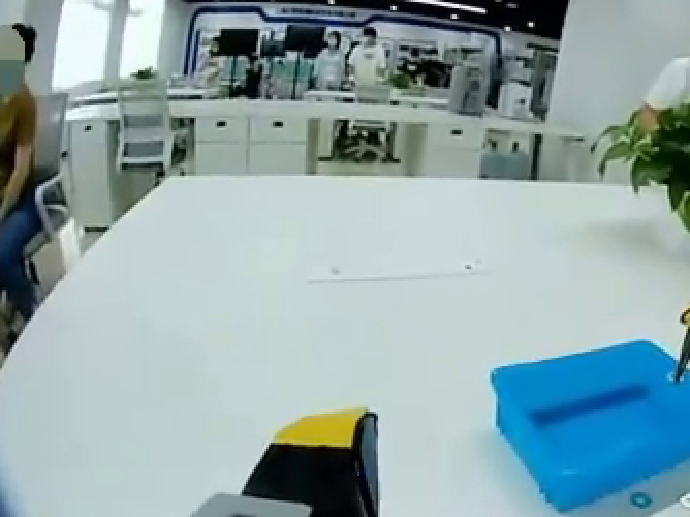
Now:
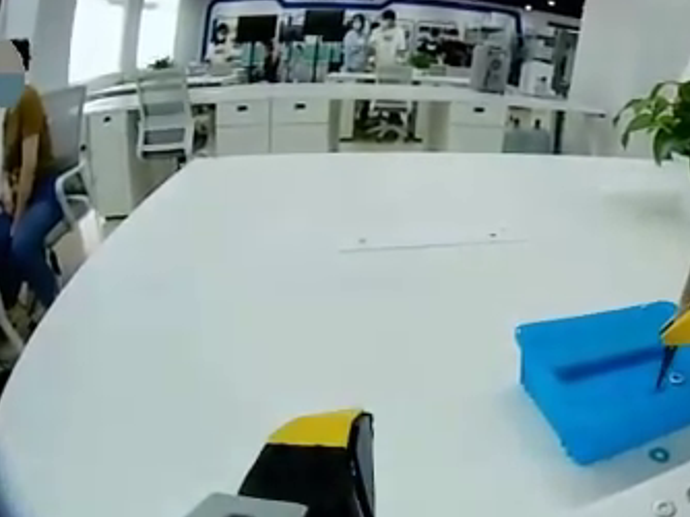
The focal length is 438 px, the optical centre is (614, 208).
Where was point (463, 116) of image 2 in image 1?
[441, 139]
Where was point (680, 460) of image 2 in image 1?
[662, 505]
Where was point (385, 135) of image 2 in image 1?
[363, 155]
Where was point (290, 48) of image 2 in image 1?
[271, 63]
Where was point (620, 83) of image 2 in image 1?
[598, 106]
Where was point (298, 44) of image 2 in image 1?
[279, 59]
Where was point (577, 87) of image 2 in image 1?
[555, 110]
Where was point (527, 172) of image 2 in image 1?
[505, 199]
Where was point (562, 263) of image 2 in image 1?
[539, 297]
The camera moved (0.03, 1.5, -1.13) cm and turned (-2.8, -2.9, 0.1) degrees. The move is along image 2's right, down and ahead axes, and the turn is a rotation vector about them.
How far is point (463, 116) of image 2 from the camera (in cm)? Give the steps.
Match in image 1: (441, 139)
Lens distortion: too large to triangulate
Depth ≈ 259.2 cm
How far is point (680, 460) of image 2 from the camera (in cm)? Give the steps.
Match in image 1: (662, 505)
Lens distortion: too large to triangulate
Depth ≈ 28.9 cm
